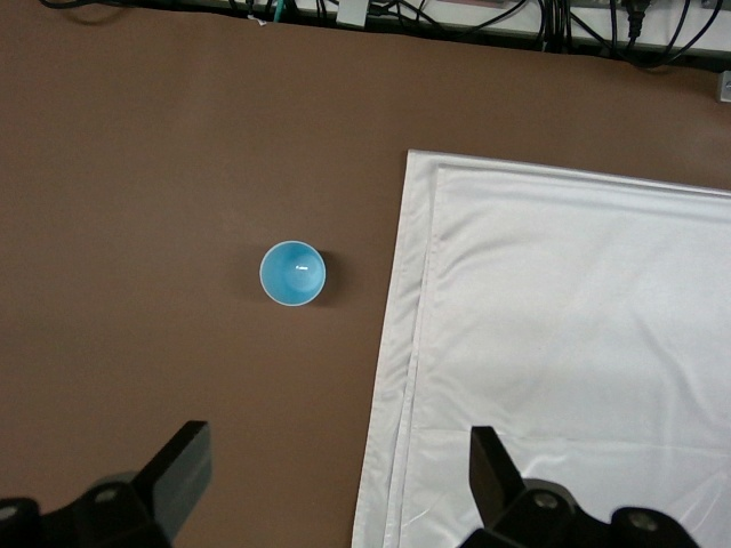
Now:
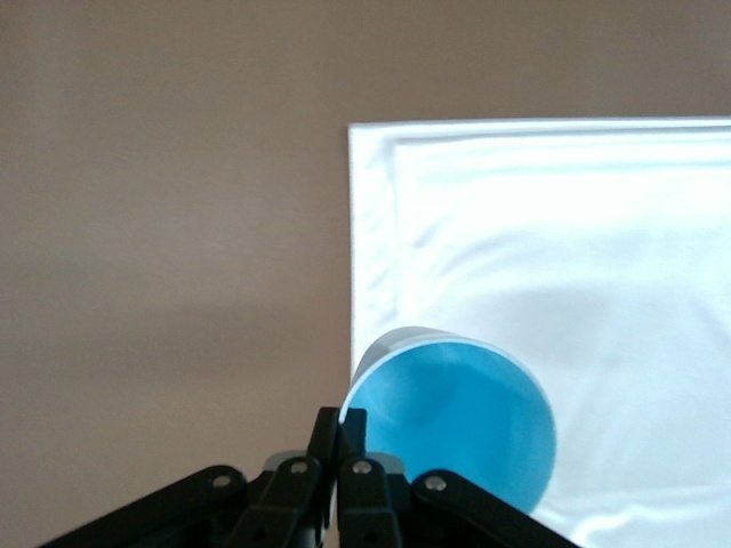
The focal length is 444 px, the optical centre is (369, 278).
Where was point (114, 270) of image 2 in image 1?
[229, 224]
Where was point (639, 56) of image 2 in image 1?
[609, 133]
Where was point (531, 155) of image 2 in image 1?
[529, 188]
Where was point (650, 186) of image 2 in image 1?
[608, 221]
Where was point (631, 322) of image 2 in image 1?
[585, 314]
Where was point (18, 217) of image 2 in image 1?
[171, 179]
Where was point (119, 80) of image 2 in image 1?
[257, 98]
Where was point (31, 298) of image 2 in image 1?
[167, 235]
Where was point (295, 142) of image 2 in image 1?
[369, 156]
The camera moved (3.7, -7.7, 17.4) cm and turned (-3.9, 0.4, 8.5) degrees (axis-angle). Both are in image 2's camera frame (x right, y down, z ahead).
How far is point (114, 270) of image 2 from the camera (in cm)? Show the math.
Match in image 1: (229, 224)
Lens distortion: small
Corrected for the turn = (229, 224) rotated by (3.9, -0.4, -8.5) degrees = (216, 215)
Parallax in x = 216 - 114 = 102 px
Pixels from centre = 216 - 369 = -153 px
Depth = (focal length * move right - pixels from centre * move ahead) / parallax = (444 * 3.7 - (-153) * 17.4) / 102 = (1642.8 - (-2662.2)) / 102 = 4305 / 102 = 42.2 cm
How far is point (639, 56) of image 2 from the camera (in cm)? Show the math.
Match in image 1: (609, 133)
Lens distortion: small
Corrected for the turn = (609, 133) rotated by (3.9, -0.4, -8.5) degrees = (585, 65)
Parallax in x = 585 - 639 = -54 px
Pixels from centre = 585 - 369 = 216 px
Depth = (focal length * move right - pixels from centre * move ahead) / parallax = (444 * 3.7 - 216 * 17.4) / (-54) = (1642.8 - 3758.4) / (-54) = -2115.6 / (-54) = 39.2 cm
